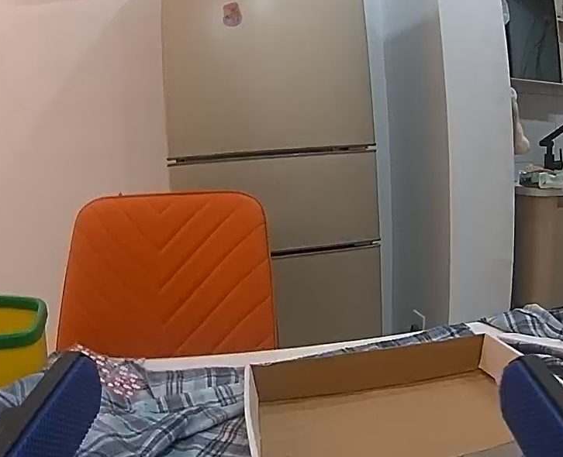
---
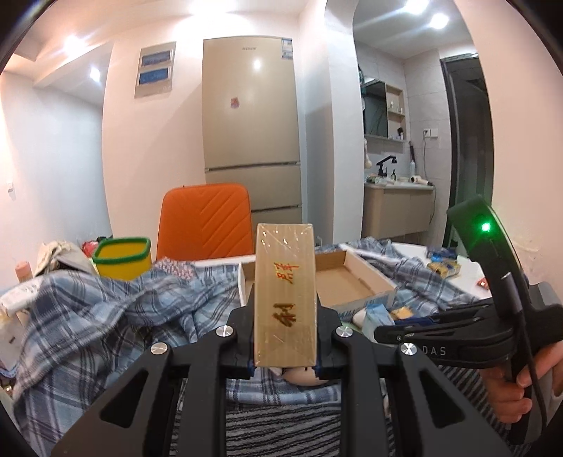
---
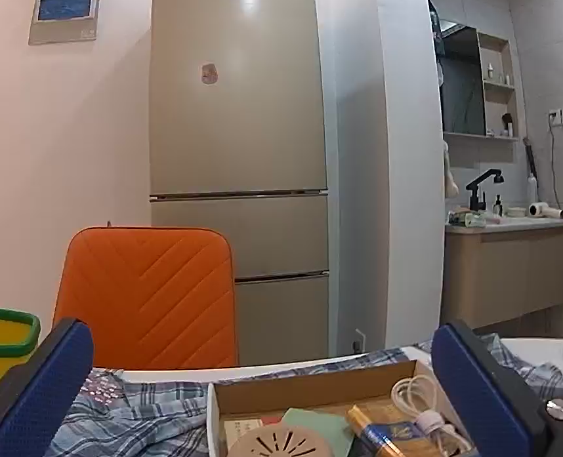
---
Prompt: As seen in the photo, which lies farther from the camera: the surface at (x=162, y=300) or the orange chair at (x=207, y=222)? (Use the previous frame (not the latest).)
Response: the orange chair at (x=207, y=222)

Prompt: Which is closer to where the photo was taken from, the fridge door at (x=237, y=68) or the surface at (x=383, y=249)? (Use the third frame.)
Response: the fridge door at (x=237, y=68)

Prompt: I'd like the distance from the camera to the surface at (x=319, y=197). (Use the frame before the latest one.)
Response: 157cm

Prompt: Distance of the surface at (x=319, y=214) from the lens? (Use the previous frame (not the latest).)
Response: 160cm

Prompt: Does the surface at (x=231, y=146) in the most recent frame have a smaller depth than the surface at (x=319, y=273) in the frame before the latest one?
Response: nope

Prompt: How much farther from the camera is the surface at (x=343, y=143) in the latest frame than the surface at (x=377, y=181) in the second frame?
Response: 31cm

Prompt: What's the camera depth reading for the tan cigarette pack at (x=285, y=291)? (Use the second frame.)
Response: 8cm

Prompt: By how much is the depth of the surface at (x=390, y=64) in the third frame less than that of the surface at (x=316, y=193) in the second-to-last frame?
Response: 30cm

